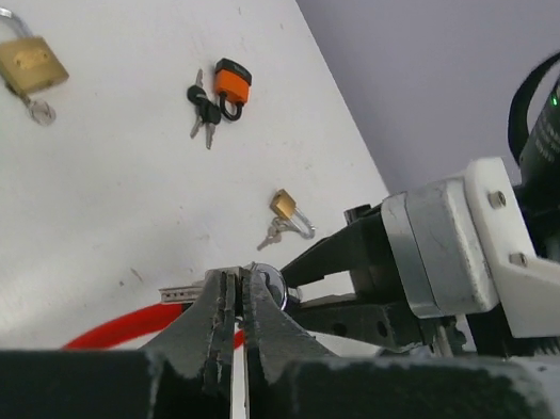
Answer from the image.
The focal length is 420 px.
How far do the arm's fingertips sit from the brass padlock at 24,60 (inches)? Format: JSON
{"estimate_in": 11.7}
